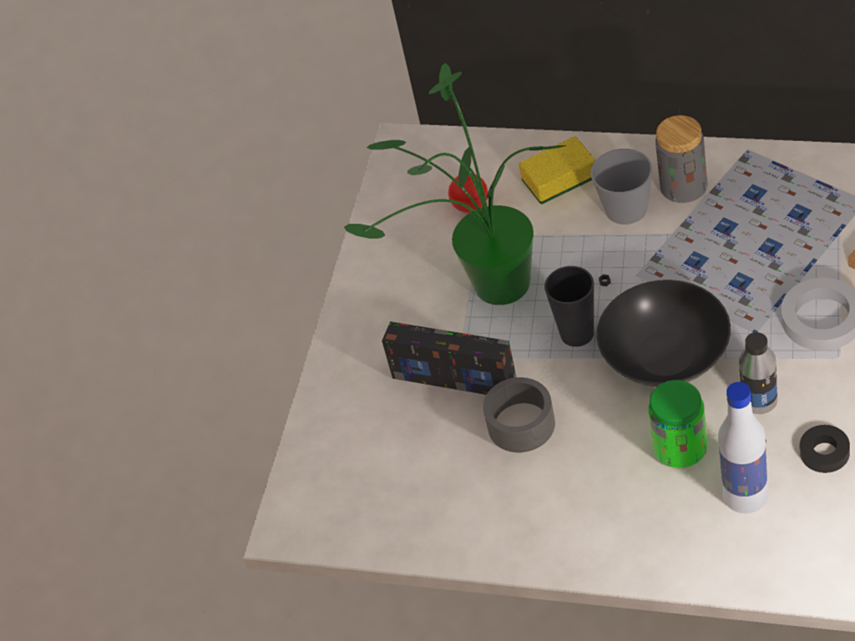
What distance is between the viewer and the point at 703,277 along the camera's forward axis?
2976 mm

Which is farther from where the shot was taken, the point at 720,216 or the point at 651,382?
the point at 720,216

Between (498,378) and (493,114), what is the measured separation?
0.778 metres

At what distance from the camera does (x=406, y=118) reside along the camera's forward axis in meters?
4.552

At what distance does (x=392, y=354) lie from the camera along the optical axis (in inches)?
114.13

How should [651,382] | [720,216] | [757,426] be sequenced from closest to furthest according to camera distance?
1. [757,426]
2. [651,382]
3. [720,216]

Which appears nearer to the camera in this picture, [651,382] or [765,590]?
[765,590]

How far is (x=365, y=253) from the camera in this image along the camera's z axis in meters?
3.114

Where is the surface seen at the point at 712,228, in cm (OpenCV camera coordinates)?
(42.6, -13.8, 303.3)

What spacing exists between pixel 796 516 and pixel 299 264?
6.036 feet

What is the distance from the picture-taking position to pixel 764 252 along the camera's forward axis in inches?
117.60

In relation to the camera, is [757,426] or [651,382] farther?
[651,382]

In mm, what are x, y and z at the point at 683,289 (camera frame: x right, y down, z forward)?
(366, -45, 2908)

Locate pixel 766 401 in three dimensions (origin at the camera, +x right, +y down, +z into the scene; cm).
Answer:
(46.5, 11.0, 278.5)

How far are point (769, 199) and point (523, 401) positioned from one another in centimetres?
51.0

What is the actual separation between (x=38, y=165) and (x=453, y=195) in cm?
181.1

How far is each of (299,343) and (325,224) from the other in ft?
1.077

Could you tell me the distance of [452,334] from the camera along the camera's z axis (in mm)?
2867

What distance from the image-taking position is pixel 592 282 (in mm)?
2859

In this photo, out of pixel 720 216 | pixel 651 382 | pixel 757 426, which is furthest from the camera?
pixel 720 216

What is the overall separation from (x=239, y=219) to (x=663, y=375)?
1.759 m

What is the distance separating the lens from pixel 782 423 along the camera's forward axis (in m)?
2.790

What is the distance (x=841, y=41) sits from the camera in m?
3.201
